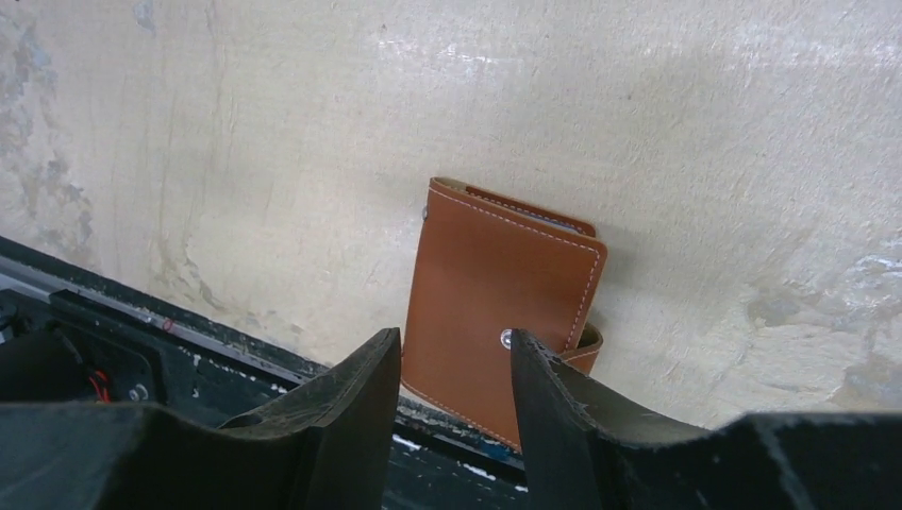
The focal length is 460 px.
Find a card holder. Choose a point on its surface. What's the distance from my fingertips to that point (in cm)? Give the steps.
Where the fingertips would meet: pixel (453, 343), depth ≈ 14.8 cm
Card holder: pixel (512, 257), depth ≈ 18.3 cm
Forward = object depth − fingertip depth = 18.3 − 14.8 = 3.5 cm
Right of the fingertips ≈ 2.3 cm
Down from the fingertips ≈ -2.8 cm
Distance = √(forward² + right² + down²) = √(3.5² + 2.3² + (-2.8)²) = 5.0 cm
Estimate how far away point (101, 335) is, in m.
0.348
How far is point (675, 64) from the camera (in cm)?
15.7
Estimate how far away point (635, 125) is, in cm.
16.8
